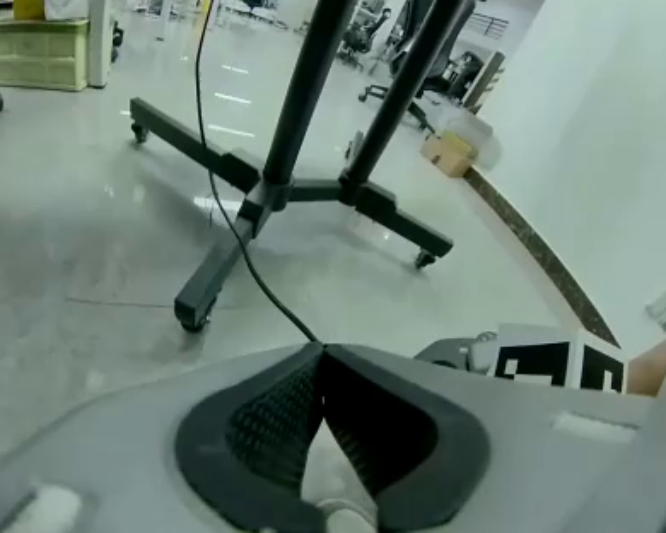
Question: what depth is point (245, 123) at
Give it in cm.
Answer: 79.5 centimetres

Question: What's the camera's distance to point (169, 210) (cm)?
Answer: 43.6 centimetres

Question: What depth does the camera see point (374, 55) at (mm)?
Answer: 3396 millimetres

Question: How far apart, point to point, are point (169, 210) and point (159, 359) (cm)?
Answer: 28.4 centimetres

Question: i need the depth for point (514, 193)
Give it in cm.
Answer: 120.4 centimetres

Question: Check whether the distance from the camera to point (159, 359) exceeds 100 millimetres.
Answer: yes

